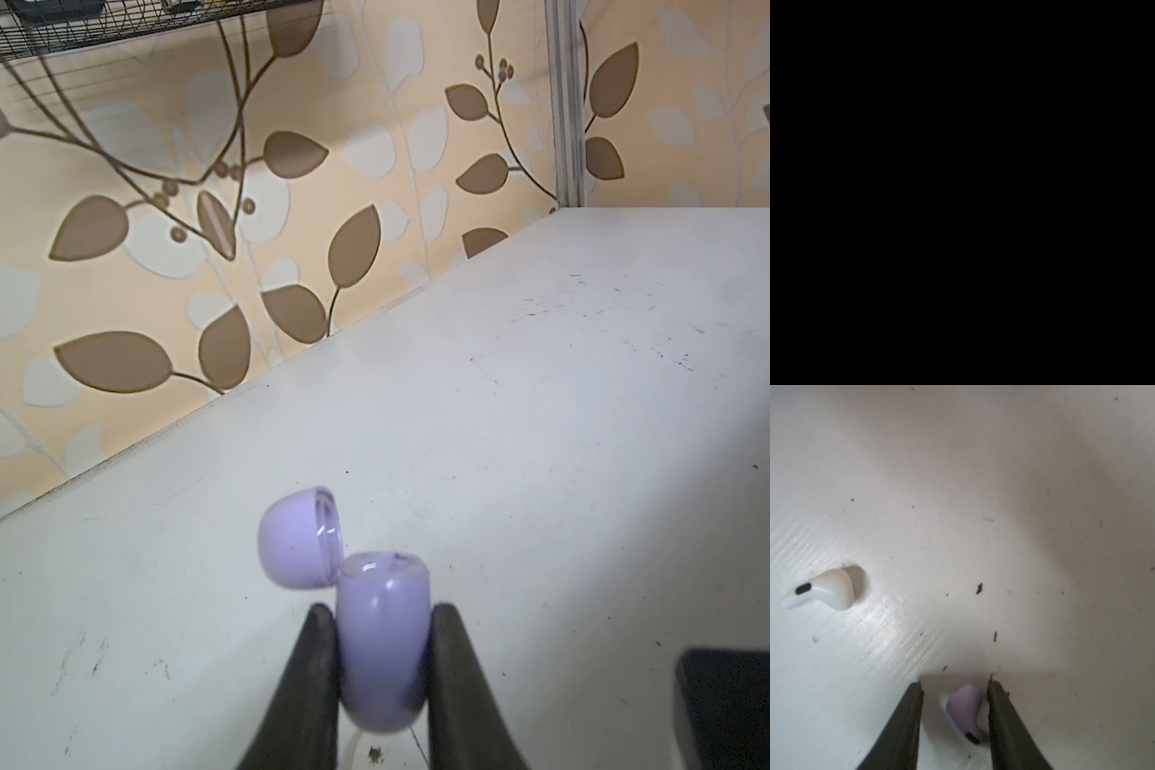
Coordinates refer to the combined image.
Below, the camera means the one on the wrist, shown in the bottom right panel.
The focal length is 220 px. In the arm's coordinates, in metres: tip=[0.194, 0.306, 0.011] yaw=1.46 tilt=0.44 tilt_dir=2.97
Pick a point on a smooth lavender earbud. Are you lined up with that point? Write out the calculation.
Smooth lavender earbud: at (965, 710)
Spot straight below the gripper: (952, 693)
Gap right in the picture ≈ 0.006 m
Gap up in the picture ≈ -0.005 m
Picture right, in the arm's axes = (cos(yaw), sin(yaw)) = (cos(1.46), sin(1.46)) = (0.111, 0.994)
Picture up, in the arm's axes = (-sin(yaw), cos(yaw)) = (-0.994, 0.111)
Move = gap right * picture right + gap up * picture up = 0.006 * (0.111, 0.994) + (-0.005) * (-0.994, 0.111) = (0.006, 0.005) m
Goal = tip + move = (0.194, 0.306) + (0.006, 0.005) = (0.200, 0.311) m
Distance to move = sqrt(0.006^2 + 0.005^2) = 0.008 m
Lined up (within 0.02 m)? 0.008 < 0.02, so yes
